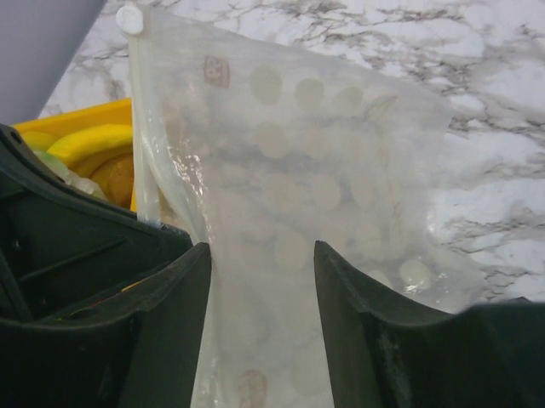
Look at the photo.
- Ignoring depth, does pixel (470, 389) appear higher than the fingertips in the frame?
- no
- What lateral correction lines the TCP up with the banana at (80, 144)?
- 22.8 cm to the left
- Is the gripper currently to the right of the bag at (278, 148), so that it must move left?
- no
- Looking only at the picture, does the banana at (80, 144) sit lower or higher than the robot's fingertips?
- higher
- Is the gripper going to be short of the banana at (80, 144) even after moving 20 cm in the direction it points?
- yes
